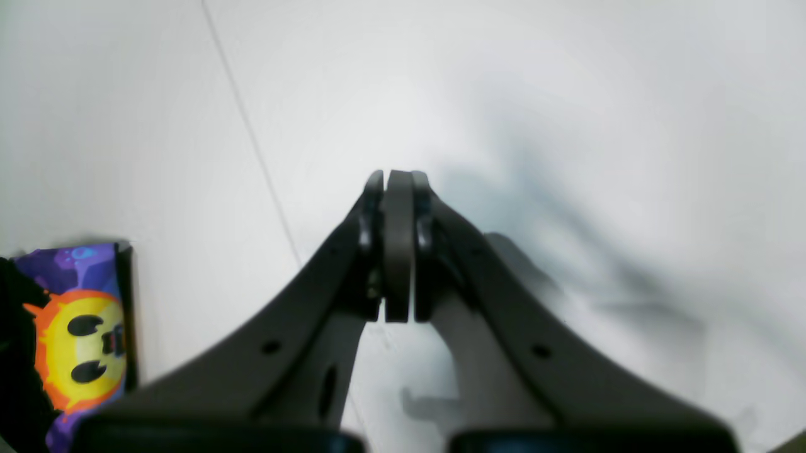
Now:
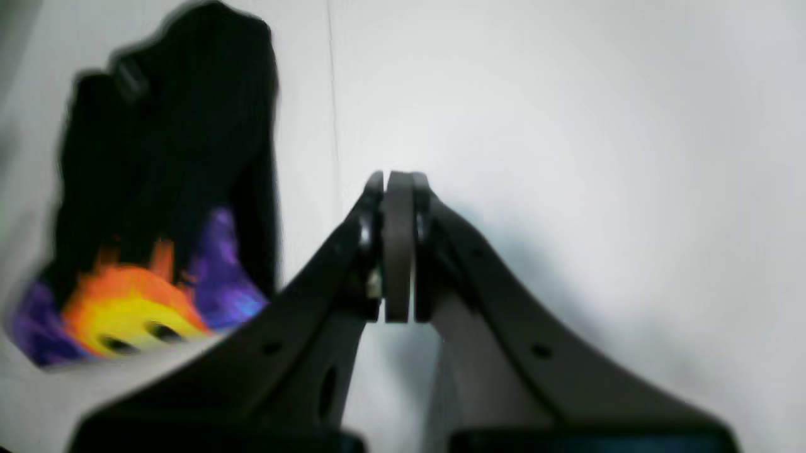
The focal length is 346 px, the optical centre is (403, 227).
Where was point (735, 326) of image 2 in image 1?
[737, 284]
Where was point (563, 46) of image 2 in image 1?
[483, 37]
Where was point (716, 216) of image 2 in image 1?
[689, 174]
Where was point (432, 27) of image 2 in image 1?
[345, 57]
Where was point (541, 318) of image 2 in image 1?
on the gripper
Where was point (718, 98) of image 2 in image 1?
[660, 44]
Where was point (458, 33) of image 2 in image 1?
[372, 56]
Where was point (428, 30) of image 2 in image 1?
[342, 61]
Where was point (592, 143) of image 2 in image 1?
[541, 133]
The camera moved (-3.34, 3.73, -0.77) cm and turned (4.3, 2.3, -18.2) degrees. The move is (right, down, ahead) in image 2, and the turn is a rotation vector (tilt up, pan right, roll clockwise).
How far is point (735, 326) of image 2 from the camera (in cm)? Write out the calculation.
Match in image 1: (737, 284)
Lens distortion: small
Corrected for the turn = (737, 284) rotated by (-4.3, -2.3, 18.2) degrees = (682, 407)
Parallax in y = 407 - 326 = 81 px
Pixels from centre = 407 - 227 = 180 px
Depth = (focal length × move down - pixels from centre × move ahead) / parallax = (346 × 3.73 - 180 × (-0.77)) / 81 = (1290.58 - (-138.6)) / 81 = 1429.18 / 81 = 17.6 cm
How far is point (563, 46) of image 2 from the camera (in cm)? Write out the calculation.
Match in image 1: (483, 37)
Lens distortion: small
Corrected for the turn = (483, 37) rotated by (-4.3, -2.3, 18.2) degrees = (515, 101)
Parallax in y = 101 - 46 = 55 px
Pixels from centre = 101 - 227 = -126 px
Depth = (focal length × move down - pixels from centre × move ahead) / parallax = (346 × 3.73 - (-126) × (-0.77)) / 55 = (1290.58 - 97.02) / 55 = 1193.56 / 55 = 21.7 cm
